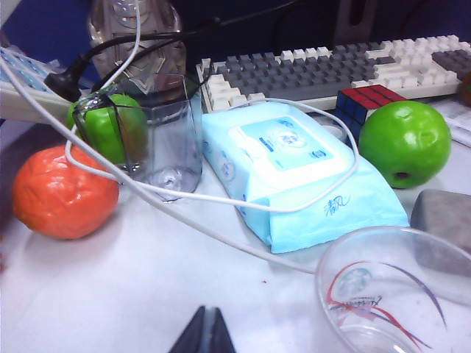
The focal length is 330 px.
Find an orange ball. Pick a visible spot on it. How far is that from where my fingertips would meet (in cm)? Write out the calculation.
Where the fingertips would meet: pixel (209, 311), depth ≈ 9.5 cm
Orange ball: pixel (65, 193), depth ≈ 25.2 cm
Forward = object depth − fingertip depth = 25.2 − 9.5 = 15.7 cm
Right of the fingertips ≈ -12.3 cm
Down from the fingertips ≈ -2.6 cm
Distance = √(forward² + right² + down²) = √(15.7² + (-12.3)² + (-2.6)²) = 20.1 cm
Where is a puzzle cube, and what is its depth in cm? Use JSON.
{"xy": [368, 103], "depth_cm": 36.4}
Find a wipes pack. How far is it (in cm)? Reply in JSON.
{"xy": [294, 173], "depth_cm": 28.9}
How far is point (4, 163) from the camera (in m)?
0.384
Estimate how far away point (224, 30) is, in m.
0.510
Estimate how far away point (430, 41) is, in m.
0.547
